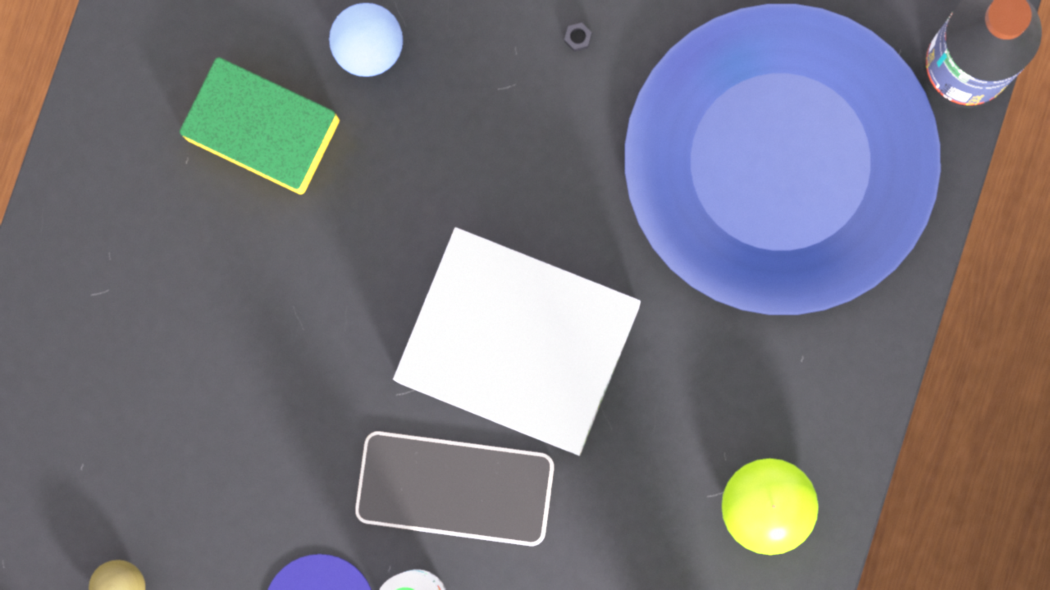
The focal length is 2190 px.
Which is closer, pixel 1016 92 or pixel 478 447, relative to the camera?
pixel 478 447

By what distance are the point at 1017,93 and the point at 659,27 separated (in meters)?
0.904

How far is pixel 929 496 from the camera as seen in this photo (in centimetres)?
247.0

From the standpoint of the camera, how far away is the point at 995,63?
157.6 centimetres

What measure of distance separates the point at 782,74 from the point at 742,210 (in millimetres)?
112

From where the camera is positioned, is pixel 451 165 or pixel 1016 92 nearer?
pixel 451 165

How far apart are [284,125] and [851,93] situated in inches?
17.44

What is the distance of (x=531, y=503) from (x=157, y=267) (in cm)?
34.8

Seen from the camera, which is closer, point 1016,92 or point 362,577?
point 362,577

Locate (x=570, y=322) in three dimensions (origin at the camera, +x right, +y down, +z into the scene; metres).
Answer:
(0.034, 0.021, 1.644)

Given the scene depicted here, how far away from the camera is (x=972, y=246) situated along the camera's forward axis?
249.4 centimetres

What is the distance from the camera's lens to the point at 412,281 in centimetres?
171.8

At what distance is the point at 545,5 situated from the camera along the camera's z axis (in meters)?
1.734

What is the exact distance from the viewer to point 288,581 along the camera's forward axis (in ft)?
5.561

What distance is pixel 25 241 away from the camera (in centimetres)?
173.1

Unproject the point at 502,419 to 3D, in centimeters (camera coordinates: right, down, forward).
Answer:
(-1.7, 9.3, 163.9)

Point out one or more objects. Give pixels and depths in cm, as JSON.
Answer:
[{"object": "sponge", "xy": [259, 125], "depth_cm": 170.2}, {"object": "ball", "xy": [366, 39], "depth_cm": 168.0}]

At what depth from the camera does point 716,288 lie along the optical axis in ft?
5.546
